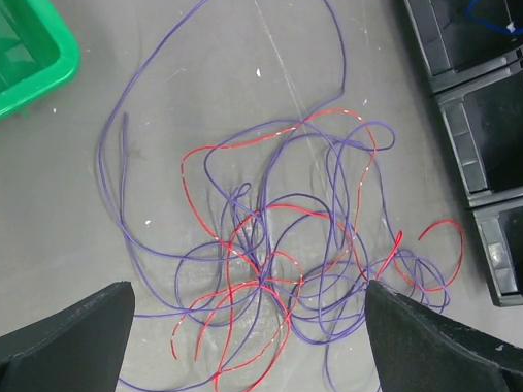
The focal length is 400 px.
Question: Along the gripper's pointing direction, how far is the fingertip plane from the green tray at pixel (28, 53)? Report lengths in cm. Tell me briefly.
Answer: I'd say 20.1 cm.

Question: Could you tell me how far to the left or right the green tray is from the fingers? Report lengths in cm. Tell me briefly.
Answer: About 15.6 cm left, I think.

